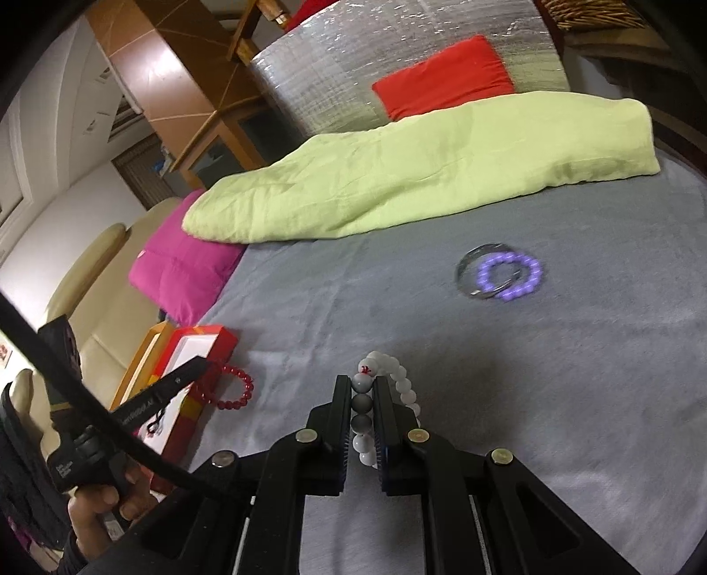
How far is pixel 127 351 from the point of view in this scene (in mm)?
565

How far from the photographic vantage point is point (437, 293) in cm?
23.7

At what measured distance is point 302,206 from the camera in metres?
0.40

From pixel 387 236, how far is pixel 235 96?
0.92m

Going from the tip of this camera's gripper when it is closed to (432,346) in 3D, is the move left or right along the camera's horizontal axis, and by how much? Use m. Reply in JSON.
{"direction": "right", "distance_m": 0.056}

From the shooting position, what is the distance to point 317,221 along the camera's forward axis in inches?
15.93

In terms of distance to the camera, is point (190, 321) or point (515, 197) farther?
point (190, 321)

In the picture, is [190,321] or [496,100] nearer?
[496,100]

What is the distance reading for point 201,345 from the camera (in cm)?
42.3

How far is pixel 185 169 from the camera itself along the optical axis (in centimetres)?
88.0

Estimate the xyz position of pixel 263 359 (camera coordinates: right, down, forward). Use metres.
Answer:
(-0.114, 0.058, 0.309)

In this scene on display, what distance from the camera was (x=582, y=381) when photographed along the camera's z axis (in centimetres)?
12.2

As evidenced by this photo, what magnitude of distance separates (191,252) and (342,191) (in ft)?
1.35

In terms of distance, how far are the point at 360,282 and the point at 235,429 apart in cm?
21.6

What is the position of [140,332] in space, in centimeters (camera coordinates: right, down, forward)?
(-64.0, 6.3, 60.4)

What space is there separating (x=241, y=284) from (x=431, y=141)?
42.7cm

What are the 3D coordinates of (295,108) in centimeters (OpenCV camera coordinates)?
(-23.6, -75.7, 78.5)

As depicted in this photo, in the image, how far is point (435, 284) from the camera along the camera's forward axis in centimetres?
24.6

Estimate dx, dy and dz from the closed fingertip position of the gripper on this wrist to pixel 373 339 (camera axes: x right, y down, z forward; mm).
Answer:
(12, -11, 112)

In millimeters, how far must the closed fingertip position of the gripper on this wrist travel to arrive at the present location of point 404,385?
34

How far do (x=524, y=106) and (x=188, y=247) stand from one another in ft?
2.34

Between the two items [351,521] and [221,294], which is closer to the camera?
[351,521]

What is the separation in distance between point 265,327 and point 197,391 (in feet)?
0.43

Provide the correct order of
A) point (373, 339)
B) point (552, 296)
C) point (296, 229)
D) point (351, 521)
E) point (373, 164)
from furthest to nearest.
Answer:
point (296, 229)
point (373, 164)
point (373, 339)
point (552, 296)
point (351, 521)

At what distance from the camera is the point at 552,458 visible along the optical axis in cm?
10.6

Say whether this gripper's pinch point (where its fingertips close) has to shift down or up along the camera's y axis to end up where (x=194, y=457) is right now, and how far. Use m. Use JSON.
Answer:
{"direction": "down", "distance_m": 0.140}

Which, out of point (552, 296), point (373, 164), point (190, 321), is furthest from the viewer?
point (190, 321)
